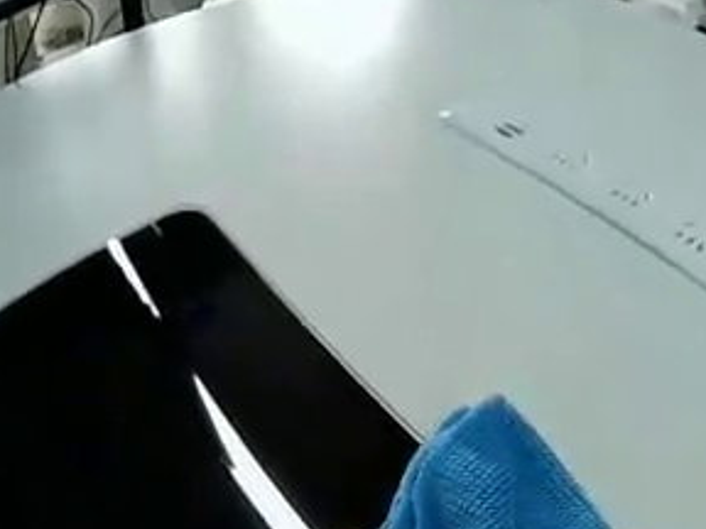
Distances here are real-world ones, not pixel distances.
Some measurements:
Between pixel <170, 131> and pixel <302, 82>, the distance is 11cm.
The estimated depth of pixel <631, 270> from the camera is 21cm.
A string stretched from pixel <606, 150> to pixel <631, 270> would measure 12cm.
